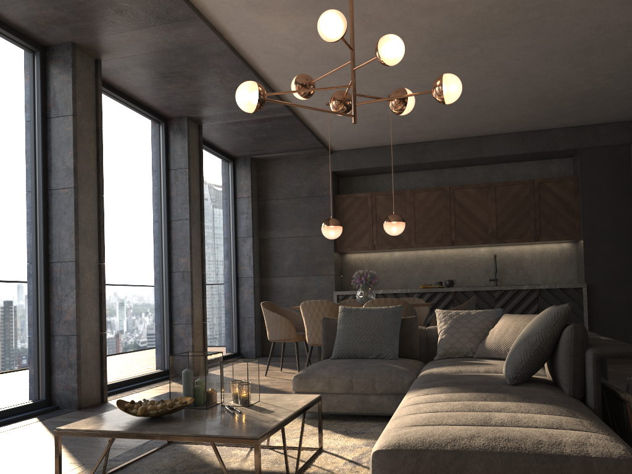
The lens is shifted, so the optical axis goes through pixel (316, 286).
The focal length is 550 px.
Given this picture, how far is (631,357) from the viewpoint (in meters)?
2.41

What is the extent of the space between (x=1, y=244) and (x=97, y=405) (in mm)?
1498

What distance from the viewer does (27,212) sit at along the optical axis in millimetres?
4342

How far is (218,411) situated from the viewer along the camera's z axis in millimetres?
2569

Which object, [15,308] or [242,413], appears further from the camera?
[15,308]

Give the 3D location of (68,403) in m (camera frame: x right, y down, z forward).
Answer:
(-2.01, 0.95, 4.41)

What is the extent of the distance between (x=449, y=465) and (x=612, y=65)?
5.15 metres

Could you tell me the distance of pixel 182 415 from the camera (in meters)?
2.51

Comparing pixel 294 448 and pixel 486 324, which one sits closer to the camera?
pixel 294 448

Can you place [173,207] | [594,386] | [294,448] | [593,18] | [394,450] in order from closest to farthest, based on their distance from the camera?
[394,450], [594,386], [294,448], [593,18], [173,207]

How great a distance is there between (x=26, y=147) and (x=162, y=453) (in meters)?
2.86

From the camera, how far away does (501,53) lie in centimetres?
501

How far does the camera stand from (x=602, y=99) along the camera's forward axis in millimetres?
6272

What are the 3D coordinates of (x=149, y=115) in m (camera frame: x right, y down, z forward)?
(-1.86, -1.91, 6.06)

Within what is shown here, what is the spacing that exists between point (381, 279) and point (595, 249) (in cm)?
298

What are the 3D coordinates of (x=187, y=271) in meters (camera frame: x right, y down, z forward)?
(-1.47, -0.17, 6.27)

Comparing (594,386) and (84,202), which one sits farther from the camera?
(84,202)

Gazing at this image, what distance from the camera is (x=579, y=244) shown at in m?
7.44

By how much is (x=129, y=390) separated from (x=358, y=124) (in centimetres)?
422

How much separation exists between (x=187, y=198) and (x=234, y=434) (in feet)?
15.1

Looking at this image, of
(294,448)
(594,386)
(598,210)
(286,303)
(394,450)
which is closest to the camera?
(394,450)

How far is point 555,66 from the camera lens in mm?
5349

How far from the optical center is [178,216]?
249 inches
